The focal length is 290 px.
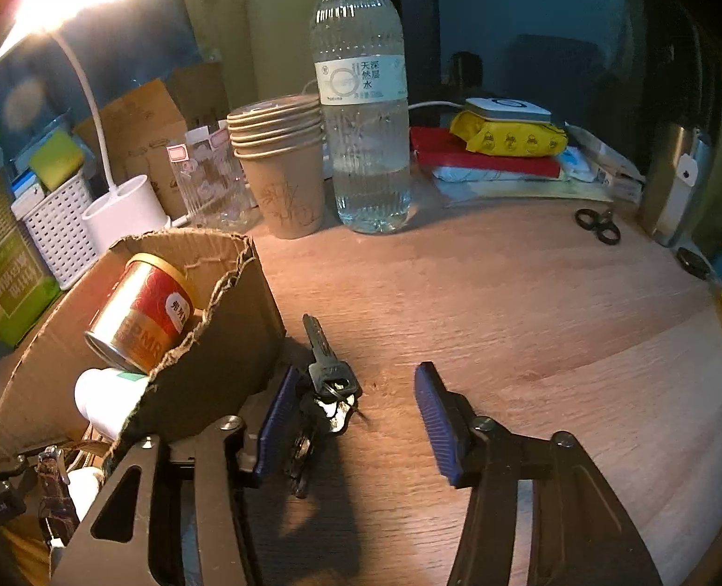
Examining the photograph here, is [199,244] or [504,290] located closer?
[199,244]

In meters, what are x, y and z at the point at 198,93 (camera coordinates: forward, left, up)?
(0.219, 0.176, 0.218)

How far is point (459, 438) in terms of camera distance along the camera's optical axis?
0.232 feet

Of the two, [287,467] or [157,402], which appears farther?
[287,467]

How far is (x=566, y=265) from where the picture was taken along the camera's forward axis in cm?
19.0

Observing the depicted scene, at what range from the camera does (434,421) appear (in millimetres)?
91

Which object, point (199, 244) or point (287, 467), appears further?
point (199, 244)

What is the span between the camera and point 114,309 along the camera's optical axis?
0.363ft

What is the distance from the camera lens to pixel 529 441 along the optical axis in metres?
0.068

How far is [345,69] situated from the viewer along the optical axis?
0.449 feet

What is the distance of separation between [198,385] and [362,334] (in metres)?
0.097

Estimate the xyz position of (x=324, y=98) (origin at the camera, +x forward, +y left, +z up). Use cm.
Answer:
(16.1, 2.4, 13.2)

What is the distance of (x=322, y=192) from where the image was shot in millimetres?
227

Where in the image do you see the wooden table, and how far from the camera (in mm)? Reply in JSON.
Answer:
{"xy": [500, 304], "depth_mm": 171}

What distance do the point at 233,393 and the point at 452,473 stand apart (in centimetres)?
9.7

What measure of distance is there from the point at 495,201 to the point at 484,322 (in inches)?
6.34

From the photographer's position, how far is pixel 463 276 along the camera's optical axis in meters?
0.191

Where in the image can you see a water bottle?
(364,128)

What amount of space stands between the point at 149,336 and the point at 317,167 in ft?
0.543
